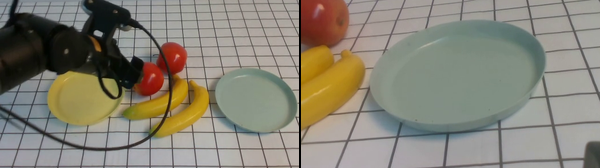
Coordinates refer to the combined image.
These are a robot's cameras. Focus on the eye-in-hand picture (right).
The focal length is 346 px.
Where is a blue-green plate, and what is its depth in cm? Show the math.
Location: (457, 74)
Endpoints: (371, 92), (546, 60)
Size in the image = √((546 - 371)² + (92 - 60)²) = 178 px
Actual size ≈ 18.7 cm
Distance from the camera = focal length · actual size / size in the image = 346 · 18.7 / 178 = 36.3 cm
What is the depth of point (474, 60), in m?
0.406
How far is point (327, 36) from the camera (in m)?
0.455
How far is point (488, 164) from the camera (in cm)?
29.2
